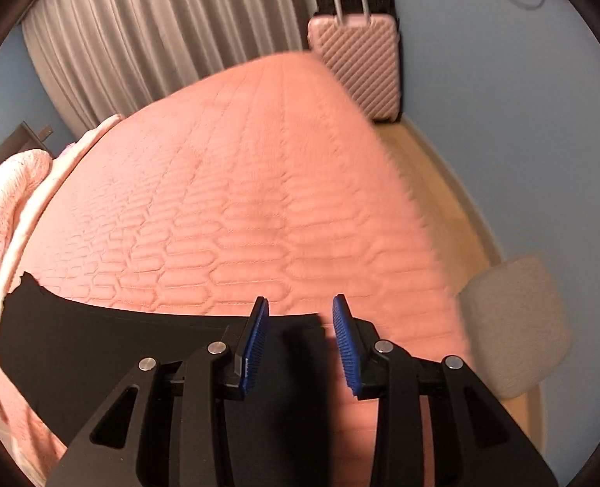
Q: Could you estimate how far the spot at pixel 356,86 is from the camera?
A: 105.7 cm
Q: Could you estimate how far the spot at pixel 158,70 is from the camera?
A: 106.3 cm
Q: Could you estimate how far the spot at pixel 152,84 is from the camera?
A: 116.6 cm
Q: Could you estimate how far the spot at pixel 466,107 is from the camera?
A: 61.9 cm
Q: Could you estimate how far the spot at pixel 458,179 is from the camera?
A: 84.6 cm
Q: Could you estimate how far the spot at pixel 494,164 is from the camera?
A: 58.1 cm
